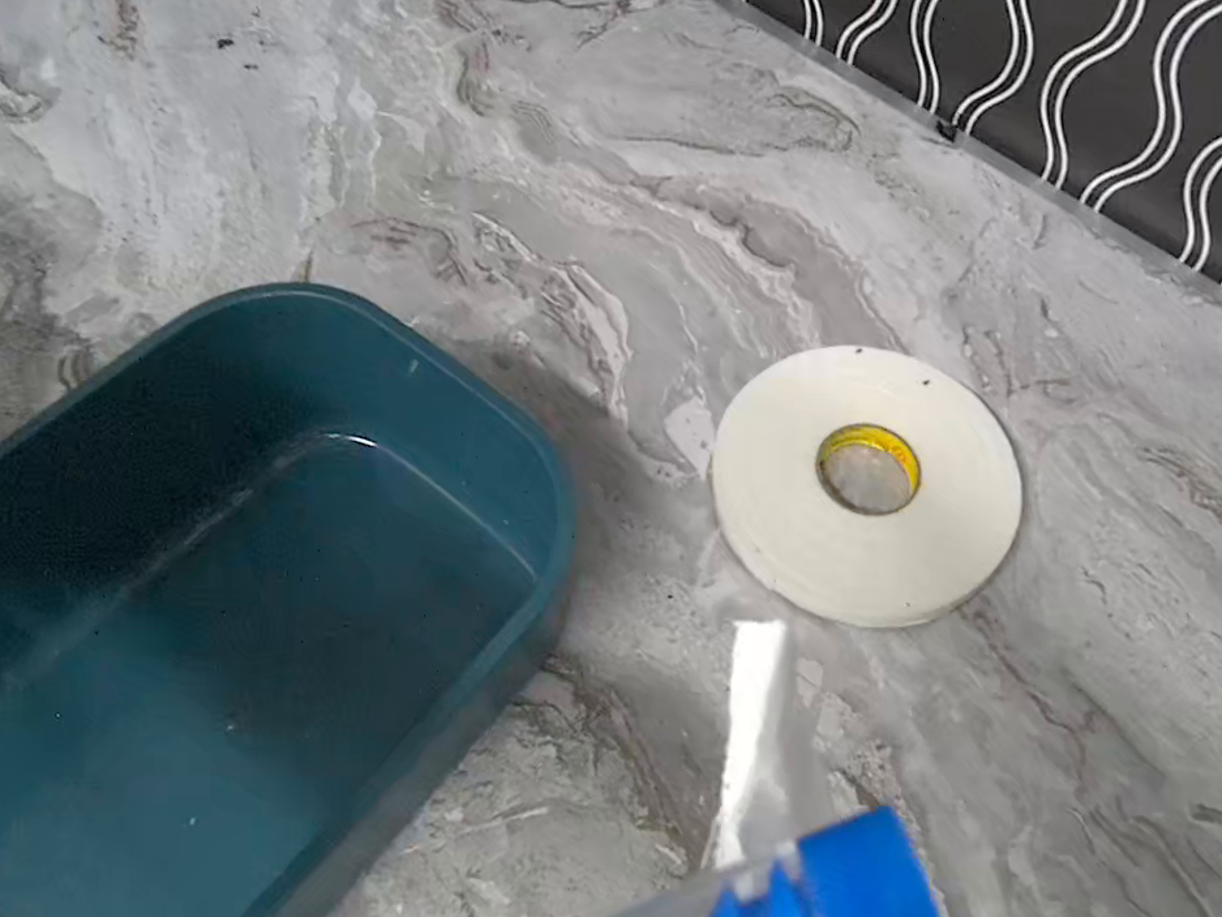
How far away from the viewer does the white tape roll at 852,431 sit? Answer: About 359 mm from the camera.
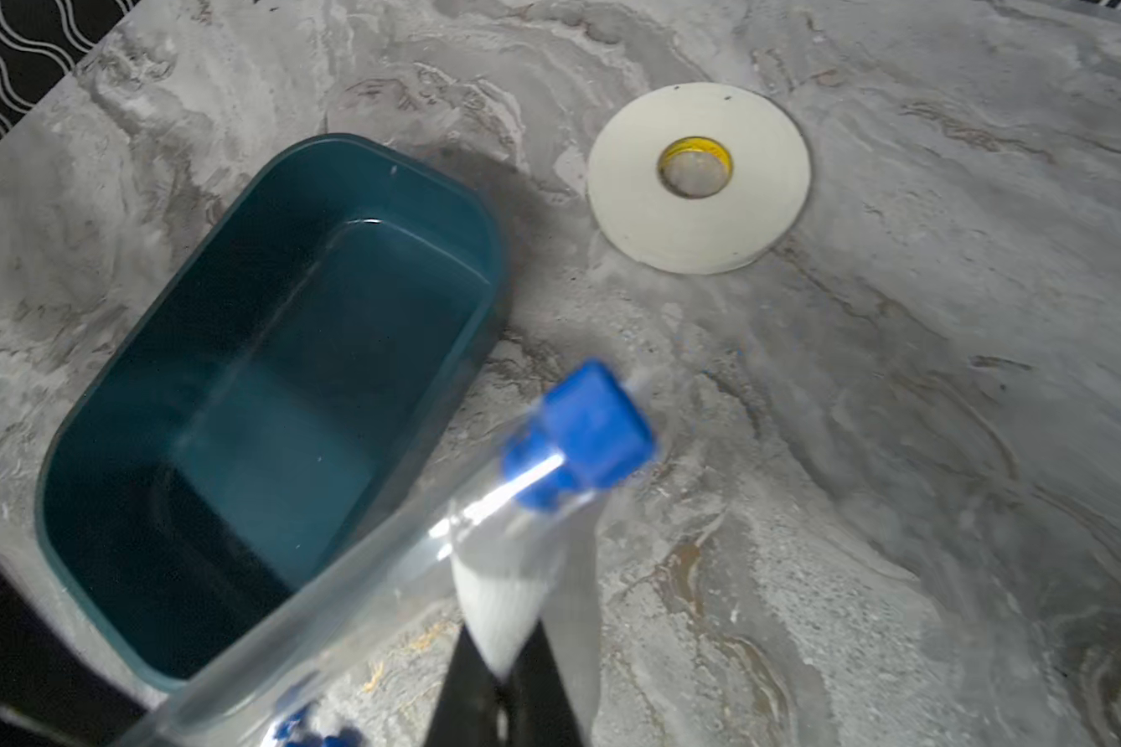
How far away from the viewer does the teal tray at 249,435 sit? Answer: About 330 mm from the camera.
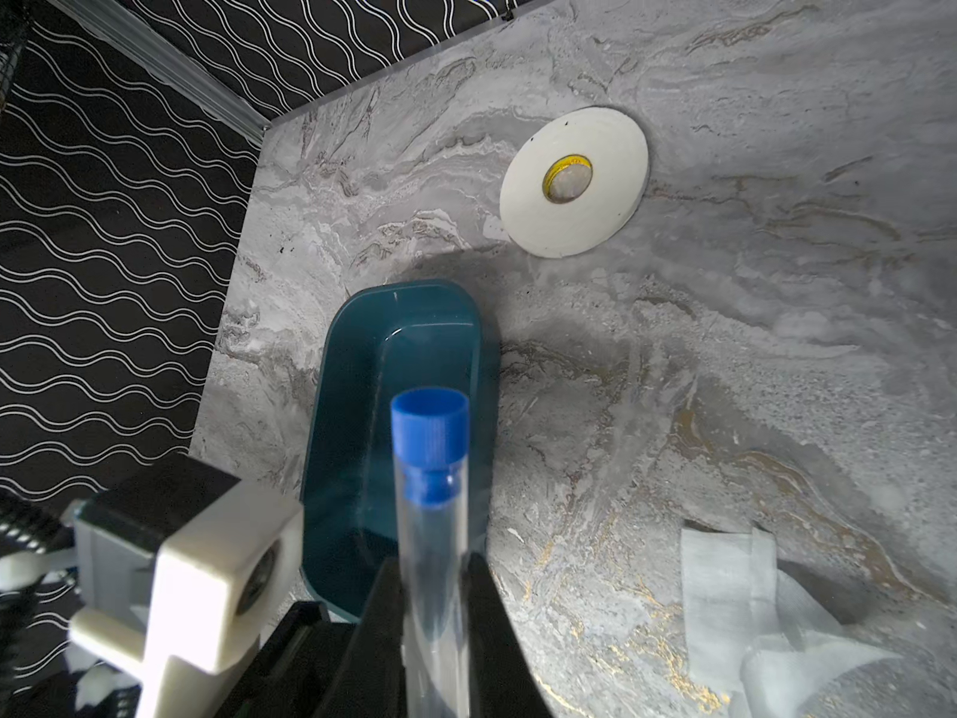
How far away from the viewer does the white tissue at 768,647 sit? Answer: About 219 mm from the camera.
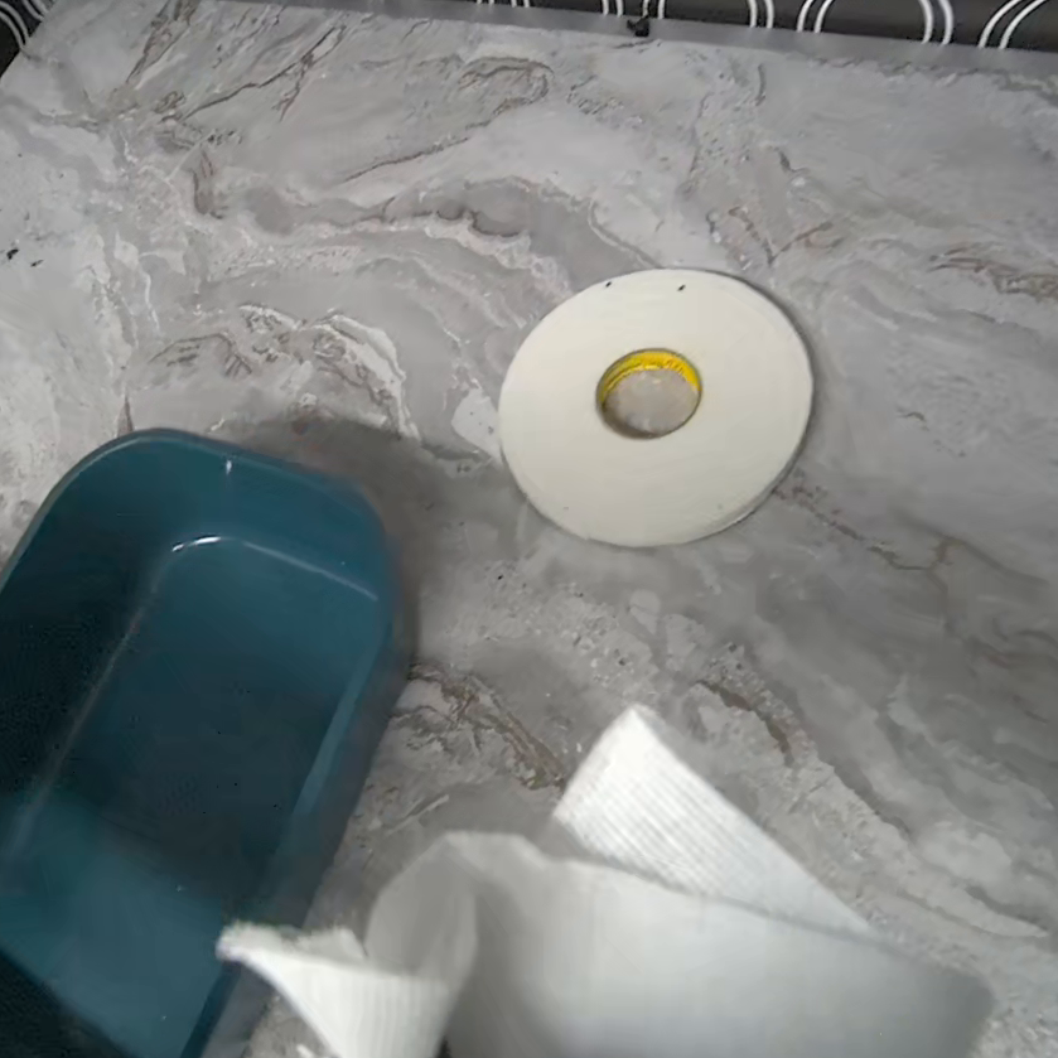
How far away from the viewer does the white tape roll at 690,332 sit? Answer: About 351 mm from the camera.
